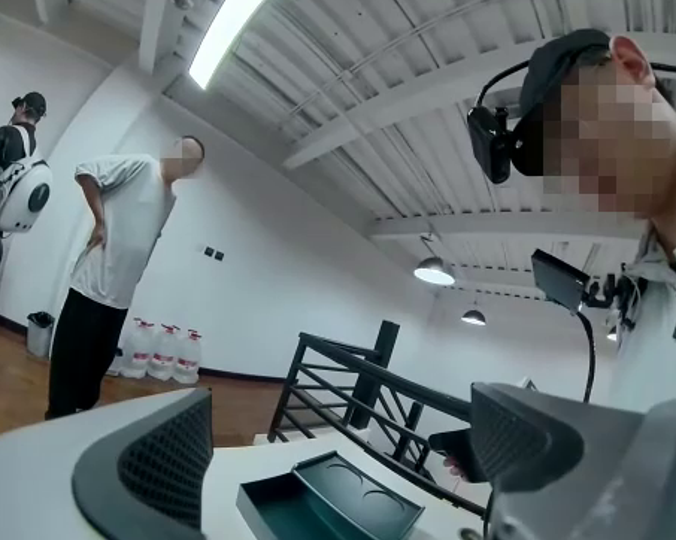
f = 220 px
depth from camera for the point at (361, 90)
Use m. Approximately 1.71 metres.
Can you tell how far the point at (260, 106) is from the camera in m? Approximately 2.16 metres.
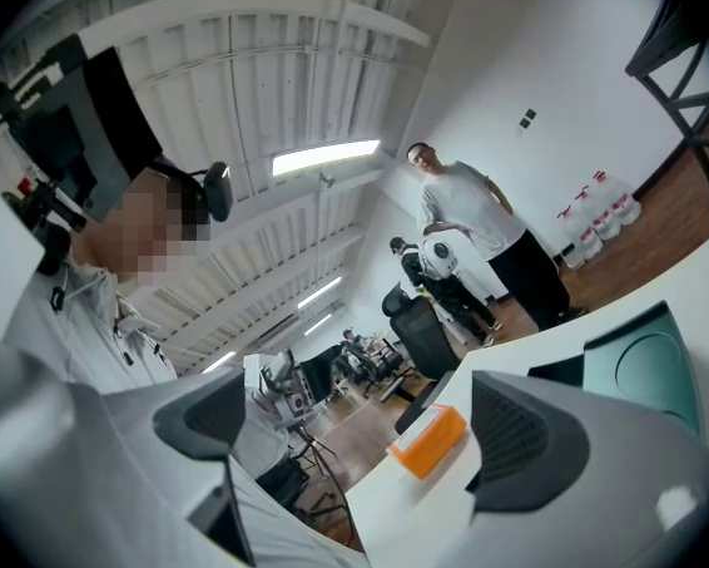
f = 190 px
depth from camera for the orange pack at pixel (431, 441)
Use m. Approximately 0.31 metres.
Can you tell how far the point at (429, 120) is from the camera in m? Approximately 1.89 metres.
